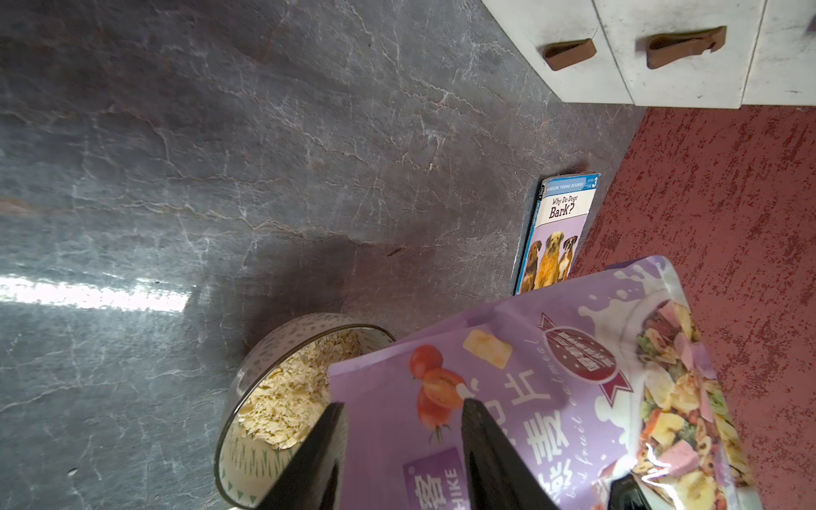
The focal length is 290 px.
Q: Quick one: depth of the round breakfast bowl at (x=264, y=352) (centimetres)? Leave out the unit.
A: 15.1
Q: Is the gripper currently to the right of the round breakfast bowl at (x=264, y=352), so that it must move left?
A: yes
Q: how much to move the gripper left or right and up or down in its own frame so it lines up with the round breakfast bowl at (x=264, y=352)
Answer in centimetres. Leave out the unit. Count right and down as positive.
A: (-7.4, 2.4)
